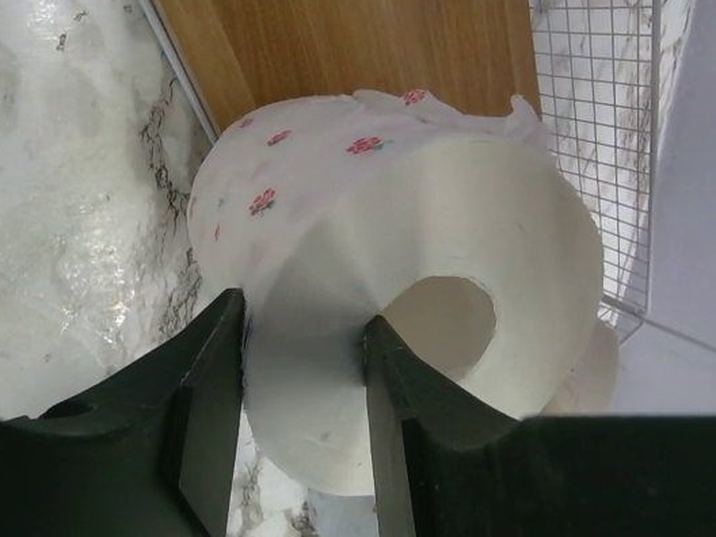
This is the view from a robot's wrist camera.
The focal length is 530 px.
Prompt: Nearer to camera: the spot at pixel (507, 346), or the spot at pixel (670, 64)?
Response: the spot at pixel (507, 346)

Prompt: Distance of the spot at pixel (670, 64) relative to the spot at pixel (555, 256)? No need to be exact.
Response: around 36 cm

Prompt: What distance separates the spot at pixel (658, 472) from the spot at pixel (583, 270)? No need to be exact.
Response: around 14 cm

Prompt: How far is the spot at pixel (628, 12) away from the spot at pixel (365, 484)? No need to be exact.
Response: around 36 cm

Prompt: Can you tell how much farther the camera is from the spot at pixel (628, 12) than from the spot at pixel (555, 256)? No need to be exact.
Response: around 21 cm

